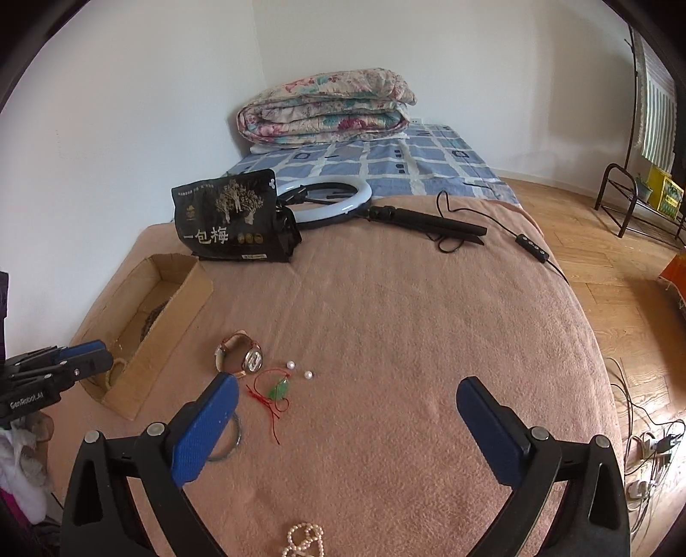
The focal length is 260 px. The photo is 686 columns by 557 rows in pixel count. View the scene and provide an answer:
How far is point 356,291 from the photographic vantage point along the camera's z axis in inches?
13.90

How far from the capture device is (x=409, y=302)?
1.079 ft

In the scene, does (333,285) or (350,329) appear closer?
(350,329)

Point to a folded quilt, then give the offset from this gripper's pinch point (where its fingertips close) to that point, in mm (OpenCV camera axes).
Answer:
[325,107], offset (-78, -804, 733)

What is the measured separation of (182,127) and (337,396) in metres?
0.975

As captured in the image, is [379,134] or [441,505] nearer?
[441,505]

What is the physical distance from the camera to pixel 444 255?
0.383m

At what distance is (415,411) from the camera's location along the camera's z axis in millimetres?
232

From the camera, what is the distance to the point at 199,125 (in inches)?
28.68

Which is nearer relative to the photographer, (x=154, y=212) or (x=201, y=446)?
(x=201, y=446)

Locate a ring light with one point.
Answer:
(325,201)

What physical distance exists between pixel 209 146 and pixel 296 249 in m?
0.780

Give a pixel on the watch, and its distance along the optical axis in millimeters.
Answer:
(240, 353), 302 millimeters

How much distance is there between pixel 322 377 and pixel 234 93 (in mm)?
1289

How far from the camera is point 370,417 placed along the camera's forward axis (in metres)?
0.234

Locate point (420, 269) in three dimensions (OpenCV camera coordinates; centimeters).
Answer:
(10.9, -4.0, 36.8)

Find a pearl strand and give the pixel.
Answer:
[302,540]

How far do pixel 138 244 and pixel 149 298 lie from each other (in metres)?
0.298

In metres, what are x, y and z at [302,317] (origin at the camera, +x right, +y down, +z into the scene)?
(-0.054, 0.025, 0.332)

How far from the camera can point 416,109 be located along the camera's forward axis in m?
1.171

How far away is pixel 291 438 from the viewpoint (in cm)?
22.7
